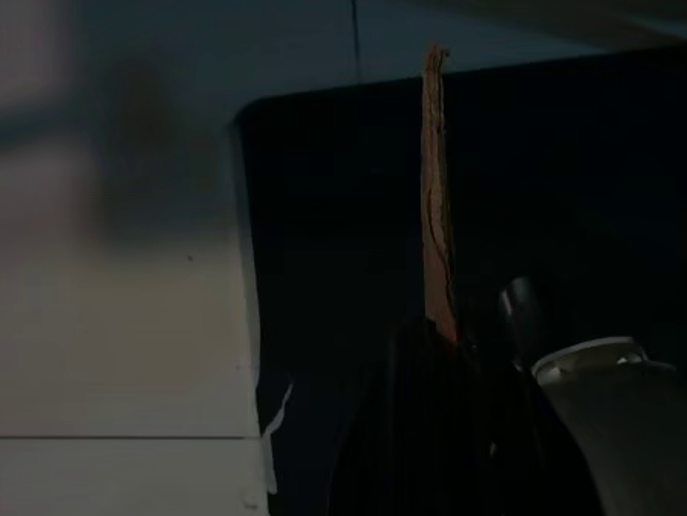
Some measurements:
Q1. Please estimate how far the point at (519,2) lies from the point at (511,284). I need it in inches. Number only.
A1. 11.5

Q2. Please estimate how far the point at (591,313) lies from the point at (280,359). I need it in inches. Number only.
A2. 13.3

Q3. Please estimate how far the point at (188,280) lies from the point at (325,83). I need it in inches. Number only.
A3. 10.7

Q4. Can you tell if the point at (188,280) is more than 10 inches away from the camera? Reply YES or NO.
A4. YES.

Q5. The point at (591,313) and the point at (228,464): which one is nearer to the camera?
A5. point at (591,313)

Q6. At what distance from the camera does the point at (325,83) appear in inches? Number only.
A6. 26.8

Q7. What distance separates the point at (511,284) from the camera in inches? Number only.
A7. 24.9

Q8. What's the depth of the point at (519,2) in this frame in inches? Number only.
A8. 24.6

